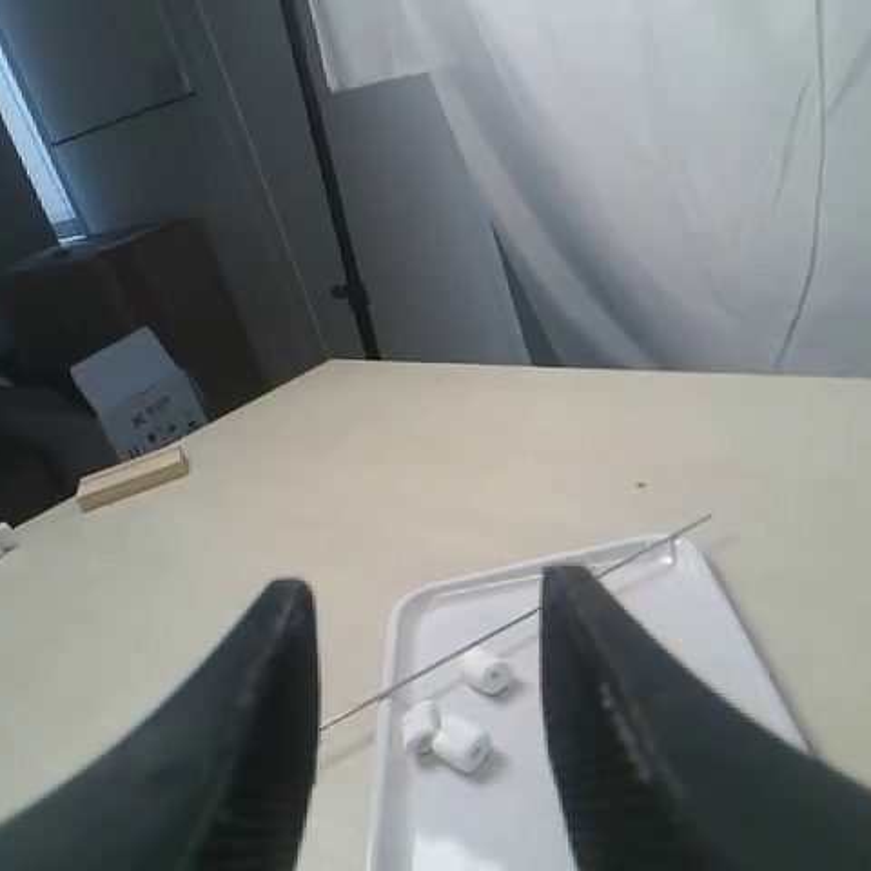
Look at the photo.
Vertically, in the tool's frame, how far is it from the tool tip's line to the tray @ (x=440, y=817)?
253 millimetres down

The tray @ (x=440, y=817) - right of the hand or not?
Yes

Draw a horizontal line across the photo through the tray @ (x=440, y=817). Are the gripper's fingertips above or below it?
Above

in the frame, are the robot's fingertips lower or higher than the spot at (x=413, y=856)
Higher

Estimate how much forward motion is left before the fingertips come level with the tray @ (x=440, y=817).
Approximately 221 millimetres

